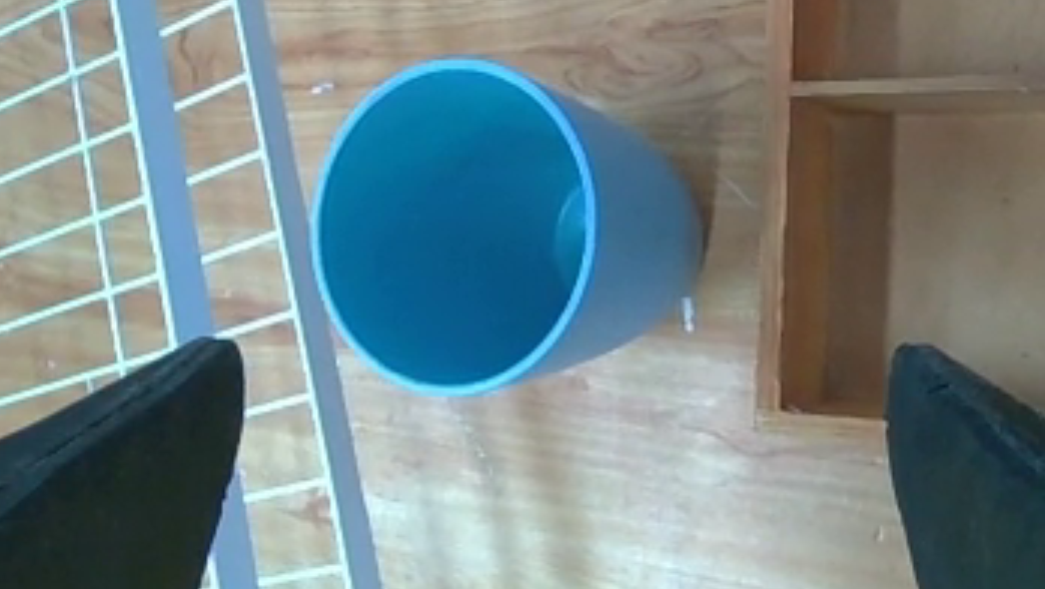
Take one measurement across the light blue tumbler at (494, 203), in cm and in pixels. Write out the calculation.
Actual size ≈ 7.7 cm
Edges: (450, 62), (547, 371)
Size in the image = √((547 - 450)² + (371 - 62)²) = 324 px
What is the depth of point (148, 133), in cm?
30.9
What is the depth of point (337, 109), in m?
0.42
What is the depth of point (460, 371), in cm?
28.4
